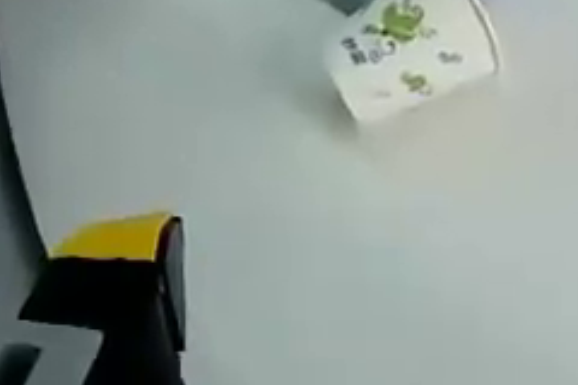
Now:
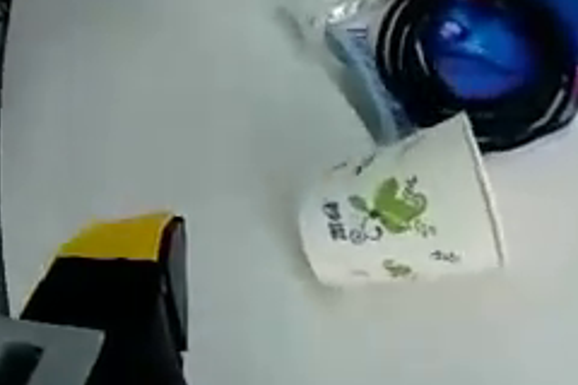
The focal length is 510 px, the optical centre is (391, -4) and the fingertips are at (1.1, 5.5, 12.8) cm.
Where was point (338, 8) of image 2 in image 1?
out of view
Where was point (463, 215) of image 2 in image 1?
[456, 18]
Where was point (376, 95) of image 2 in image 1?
out of view
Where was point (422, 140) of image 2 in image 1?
out of view
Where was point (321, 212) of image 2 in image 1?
[341, 48]
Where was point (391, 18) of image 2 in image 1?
out of view
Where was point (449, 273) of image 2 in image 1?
[454, 82]
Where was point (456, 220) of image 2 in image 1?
[451, 23]
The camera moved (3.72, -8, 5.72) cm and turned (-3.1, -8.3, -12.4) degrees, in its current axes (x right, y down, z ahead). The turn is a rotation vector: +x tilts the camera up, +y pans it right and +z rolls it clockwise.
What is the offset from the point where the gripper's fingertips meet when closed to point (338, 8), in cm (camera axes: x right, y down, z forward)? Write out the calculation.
Match in image 1: out of view, so can't triangulate
Depth by eye: about 33.1 cm
Right of the camera = (x - centre x) * depth / focal length = (338 - 391) * 33.1 / 510 = -3.4 cm
Down from the camera = (y - centre y) * depth / focal length = (8 - (-4)) * 33.1 / 510 = 0.8 cm
From the fingertips = (right, down, depth) - fingertips = (-3.4, 0.8, 33.1) - (1.1, 5.5, 12.8) = (-4.5, -4.7, 20.3) cm
Would the fingertips close on that exact spot? no
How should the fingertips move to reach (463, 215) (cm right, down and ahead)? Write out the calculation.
Match in image 1: (456, 18)
Lens distortion: too large to triangulate
Depth by eye: about 18.5 cm
Right of the camera: about 2.8 cm
Down from the camera: about 8.6 cm
From the fingertips = (right, down, depth) - fingertips = (2.8, 8.6, 18.5) - (1.1, 5.5, 12.8) = (1.7, 3.1, 5.7) cm
Would the fingertips close on that exact spot? no
